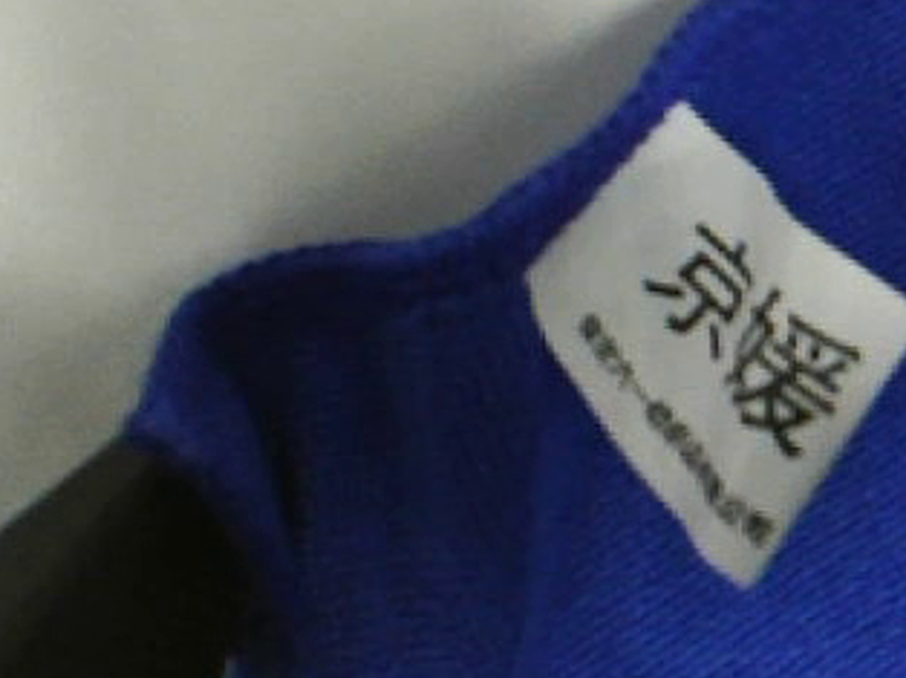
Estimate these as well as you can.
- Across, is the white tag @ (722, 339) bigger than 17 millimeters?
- yes
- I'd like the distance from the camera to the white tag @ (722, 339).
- Somewhere near 12.9 centimeters.
